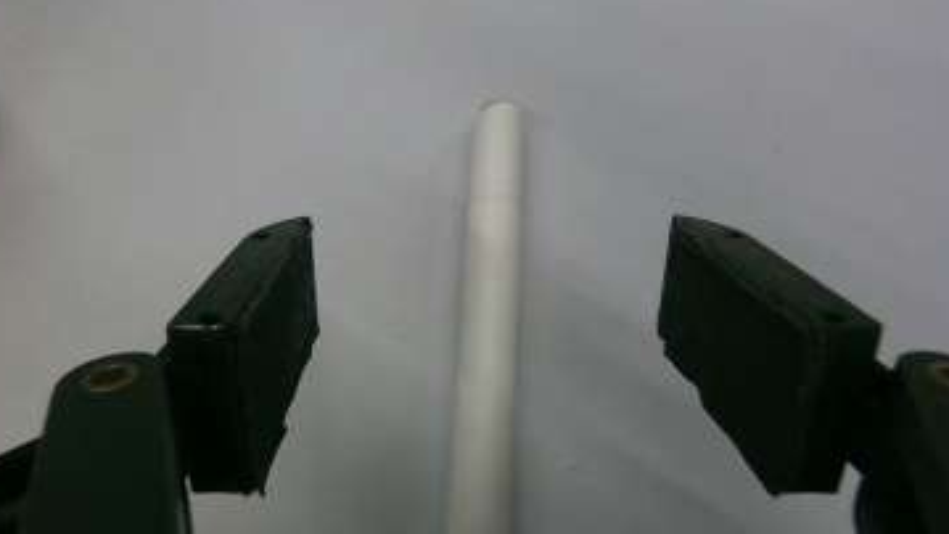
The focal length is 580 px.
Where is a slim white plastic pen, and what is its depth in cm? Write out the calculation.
Position in the image: (487, 297)
Edges: (461, 317), (517, 320)
Size in the image = √((517 − 461)² + (320 − 317)²) = 56 px
Actual size ≈ 1.3 cm
Distance from the camera = focal length × actual size / size in the image = 580 × 1.3 / 56 = 13.5 cm
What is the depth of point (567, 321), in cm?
13.7
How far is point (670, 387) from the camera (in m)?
0.130
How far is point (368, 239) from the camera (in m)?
0.147
